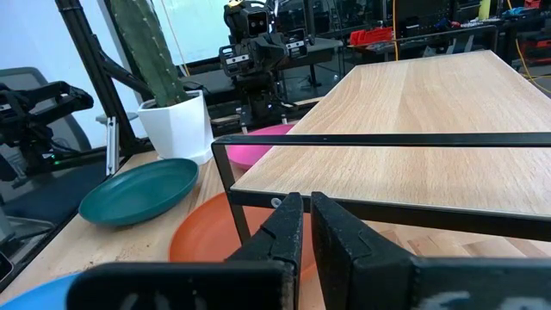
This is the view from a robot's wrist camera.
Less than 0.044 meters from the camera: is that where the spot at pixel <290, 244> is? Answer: no
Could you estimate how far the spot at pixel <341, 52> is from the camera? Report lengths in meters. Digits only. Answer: 1.077
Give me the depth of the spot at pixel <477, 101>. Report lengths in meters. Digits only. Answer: 0.240
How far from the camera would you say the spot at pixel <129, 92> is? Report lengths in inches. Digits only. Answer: 29.0
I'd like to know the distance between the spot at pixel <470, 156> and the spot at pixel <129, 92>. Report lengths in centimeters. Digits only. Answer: 79.1
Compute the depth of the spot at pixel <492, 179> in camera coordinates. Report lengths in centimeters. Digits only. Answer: 13.8
